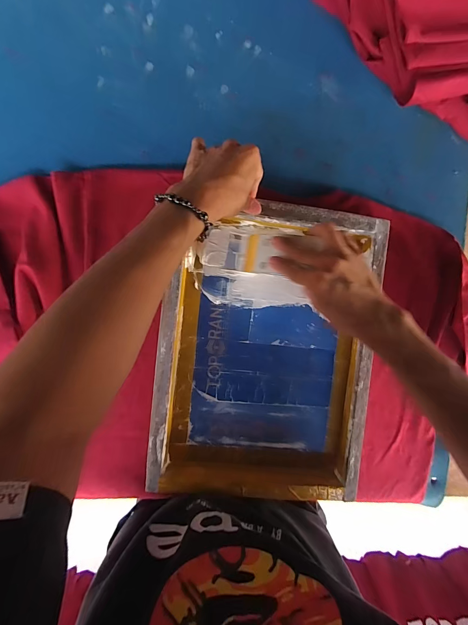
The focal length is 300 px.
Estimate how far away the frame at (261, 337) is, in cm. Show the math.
Edges: (283, 202), (247, 496)
True span ≈ 41.9 cm
Span in pixels = √((283 - 247)² + (496 - 202)²) = 296 px
Distance = focal length · true span / span in pixels = 300 · 41.9 / 296 = 42.5 cm
